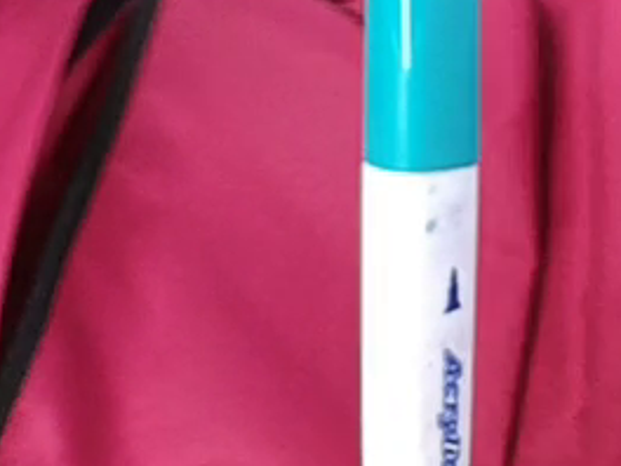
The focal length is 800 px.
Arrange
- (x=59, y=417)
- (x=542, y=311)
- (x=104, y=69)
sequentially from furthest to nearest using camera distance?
(x=104, y=69)
(x=542, y=311)
(x=59, y=417)

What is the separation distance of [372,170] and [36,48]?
0.839 ft

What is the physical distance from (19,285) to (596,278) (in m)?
0.177

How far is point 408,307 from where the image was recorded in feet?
0.270

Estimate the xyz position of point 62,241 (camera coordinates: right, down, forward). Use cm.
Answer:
(-7.8, 0.4, 24.5)

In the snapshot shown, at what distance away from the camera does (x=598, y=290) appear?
0.779ft

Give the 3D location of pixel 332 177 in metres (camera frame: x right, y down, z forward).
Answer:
(0.007, -0.018, 0.256)

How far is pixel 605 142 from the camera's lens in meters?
0.248

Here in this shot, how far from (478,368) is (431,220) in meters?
0.172

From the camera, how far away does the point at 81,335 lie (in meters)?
0.239

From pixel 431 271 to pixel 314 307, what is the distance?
0.165 meters

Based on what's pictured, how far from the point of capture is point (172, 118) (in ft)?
0.868

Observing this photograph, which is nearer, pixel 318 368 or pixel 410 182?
pixel 410 182

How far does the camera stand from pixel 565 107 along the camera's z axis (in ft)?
0.849

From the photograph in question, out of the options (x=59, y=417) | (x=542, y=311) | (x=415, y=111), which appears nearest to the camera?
(x=415, y=111)

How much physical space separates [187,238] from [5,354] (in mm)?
69

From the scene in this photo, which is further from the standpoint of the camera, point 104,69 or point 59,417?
point 104,69

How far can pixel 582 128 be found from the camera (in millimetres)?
254

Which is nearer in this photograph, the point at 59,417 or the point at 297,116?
the point at 59,417

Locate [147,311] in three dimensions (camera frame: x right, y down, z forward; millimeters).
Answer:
(-51, 25, 246)

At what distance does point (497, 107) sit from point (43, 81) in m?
0.150

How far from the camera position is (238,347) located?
243 mm

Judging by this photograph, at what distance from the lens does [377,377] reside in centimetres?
8.6
